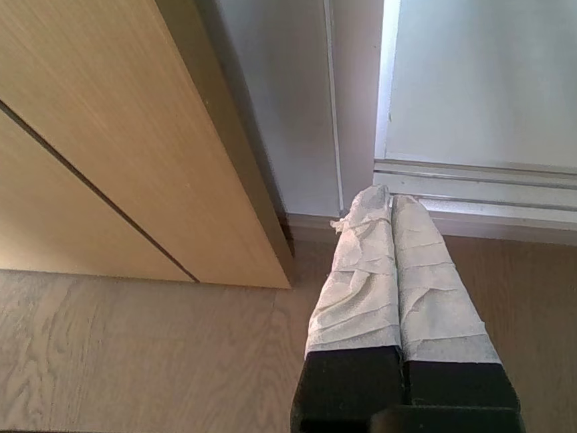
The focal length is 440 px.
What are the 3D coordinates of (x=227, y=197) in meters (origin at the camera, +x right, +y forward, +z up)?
(-0.059, 0.454, 0.019)

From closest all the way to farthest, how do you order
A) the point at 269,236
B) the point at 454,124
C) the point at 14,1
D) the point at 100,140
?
the point at 14,1 < the point at 100,140 < the point at 269,236 < the point at 454,124

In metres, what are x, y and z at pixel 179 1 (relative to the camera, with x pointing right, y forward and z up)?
(-0.064, 0.277, 0.130)

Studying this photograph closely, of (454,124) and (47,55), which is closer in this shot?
(47,55)

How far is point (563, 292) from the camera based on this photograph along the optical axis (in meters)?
0.699

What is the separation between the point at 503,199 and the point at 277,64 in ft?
1.578

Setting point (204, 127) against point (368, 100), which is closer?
point (204, 127)

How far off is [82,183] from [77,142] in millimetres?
83

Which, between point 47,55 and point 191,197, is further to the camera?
point 191,197

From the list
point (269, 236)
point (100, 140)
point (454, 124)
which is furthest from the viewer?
point (454, 124)

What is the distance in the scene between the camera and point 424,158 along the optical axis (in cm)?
76.0

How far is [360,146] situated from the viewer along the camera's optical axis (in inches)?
22.12

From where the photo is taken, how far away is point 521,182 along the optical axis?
719mm

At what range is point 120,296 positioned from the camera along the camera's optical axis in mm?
781

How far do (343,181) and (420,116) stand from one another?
26.6 centimetres

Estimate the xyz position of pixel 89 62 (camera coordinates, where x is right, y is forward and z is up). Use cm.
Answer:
(-12.6, 30.3, 9.9)

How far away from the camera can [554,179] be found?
0.712m

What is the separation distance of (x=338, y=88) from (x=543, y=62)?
1.934 feet

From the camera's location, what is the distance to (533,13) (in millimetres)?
876

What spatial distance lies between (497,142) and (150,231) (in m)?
0.594

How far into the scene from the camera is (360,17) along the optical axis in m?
0.388

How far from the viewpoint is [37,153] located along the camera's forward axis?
42.6 cm

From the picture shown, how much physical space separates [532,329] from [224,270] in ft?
1.655
